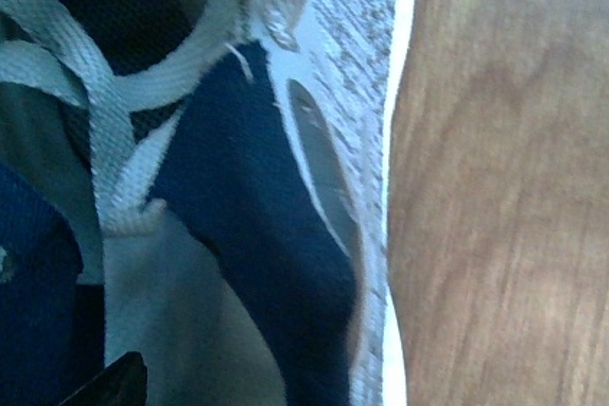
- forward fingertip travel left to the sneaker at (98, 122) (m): 0.017
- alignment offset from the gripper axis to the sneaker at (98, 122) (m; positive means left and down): [+0.048, -0.040]
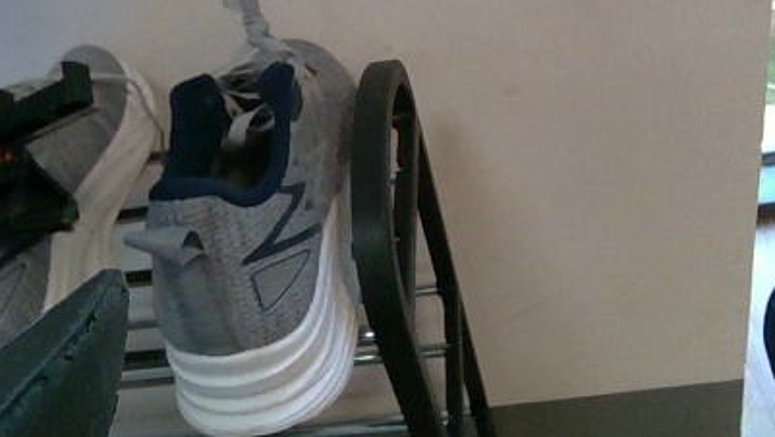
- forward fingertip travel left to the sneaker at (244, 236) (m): 0.162
